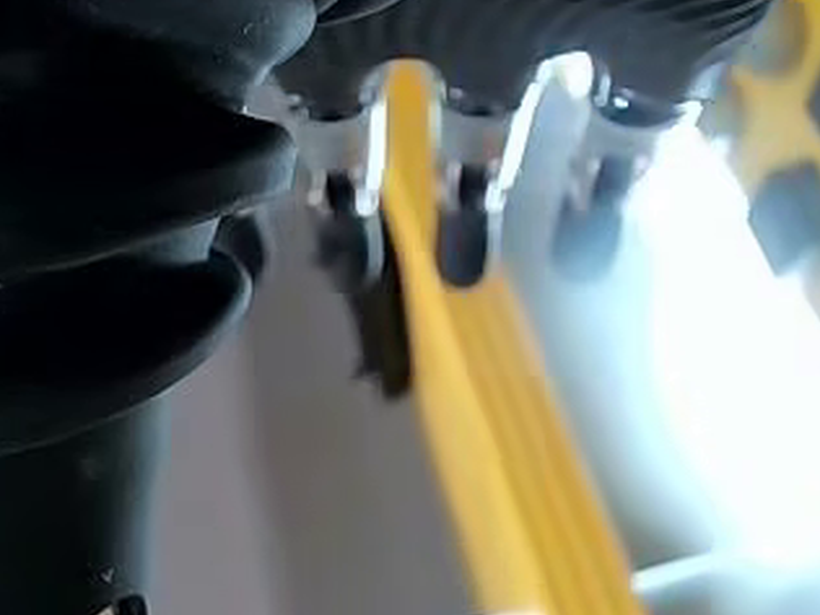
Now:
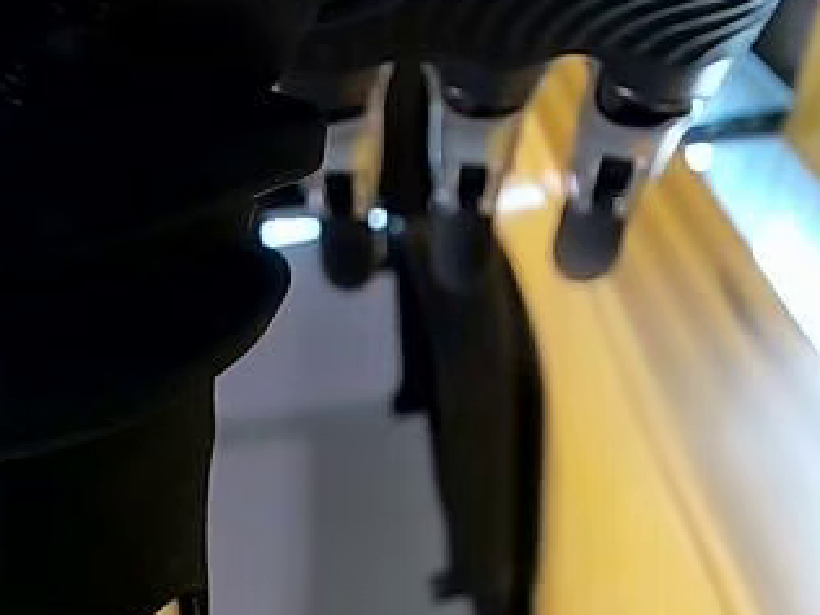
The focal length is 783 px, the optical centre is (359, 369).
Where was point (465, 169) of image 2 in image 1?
on the gripper
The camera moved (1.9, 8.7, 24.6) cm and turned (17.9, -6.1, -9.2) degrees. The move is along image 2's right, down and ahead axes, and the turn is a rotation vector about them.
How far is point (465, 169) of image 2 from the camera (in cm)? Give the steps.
In image 1: it moves with the camera, so can't triangulate
Estimated depth ≈ 15.9 cm
